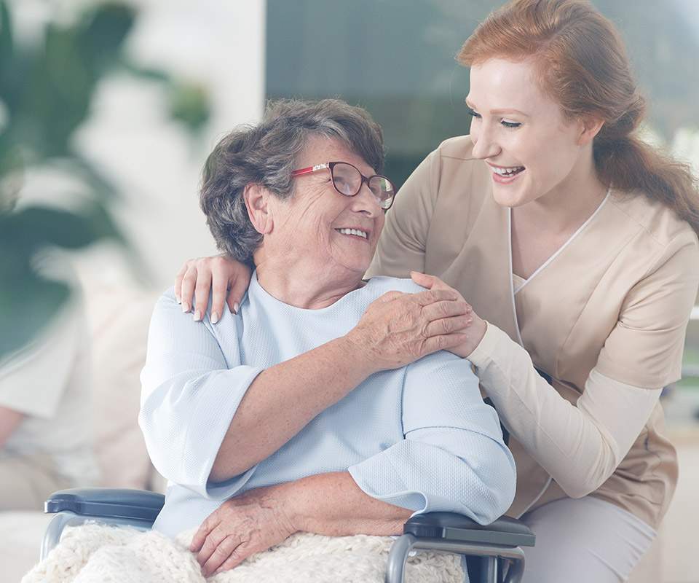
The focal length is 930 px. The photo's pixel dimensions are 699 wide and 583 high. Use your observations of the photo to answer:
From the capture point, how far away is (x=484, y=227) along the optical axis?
1.96 metres

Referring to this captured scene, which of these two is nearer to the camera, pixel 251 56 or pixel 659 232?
pixel 659 232

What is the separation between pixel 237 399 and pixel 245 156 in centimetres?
51

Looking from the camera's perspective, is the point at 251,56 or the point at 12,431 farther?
the point at 251,56

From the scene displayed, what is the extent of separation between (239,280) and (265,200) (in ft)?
0.52

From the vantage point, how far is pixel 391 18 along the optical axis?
166 inches

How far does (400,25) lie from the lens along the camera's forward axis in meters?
4.20

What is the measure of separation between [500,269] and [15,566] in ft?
5.70

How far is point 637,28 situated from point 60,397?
10.2 ft

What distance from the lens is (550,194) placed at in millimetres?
1911

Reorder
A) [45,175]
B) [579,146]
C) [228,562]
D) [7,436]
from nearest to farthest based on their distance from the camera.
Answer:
[228,562]
[579,146]
[7,436]
[45,175]

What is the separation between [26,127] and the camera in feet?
14.2

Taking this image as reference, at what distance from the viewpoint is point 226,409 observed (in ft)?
4.94

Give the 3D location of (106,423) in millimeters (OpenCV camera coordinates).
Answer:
(-787, 426, 3008)

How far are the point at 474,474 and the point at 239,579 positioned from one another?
41 cm

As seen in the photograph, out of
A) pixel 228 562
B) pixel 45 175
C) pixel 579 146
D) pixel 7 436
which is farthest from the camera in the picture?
pixel 45 175

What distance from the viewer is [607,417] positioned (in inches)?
70.7

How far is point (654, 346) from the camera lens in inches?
71.0

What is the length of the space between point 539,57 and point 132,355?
169 cm

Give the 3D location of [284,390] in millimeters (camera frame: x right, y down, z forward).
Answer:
(-106, 161, 1514)

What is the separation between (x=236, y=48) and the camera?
445 centimetres

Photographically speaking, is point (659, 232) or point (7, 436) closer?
point (659, 232)

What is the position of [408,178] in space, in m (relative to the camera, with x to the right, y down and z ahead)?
(0.13, -0.25, 2.07)
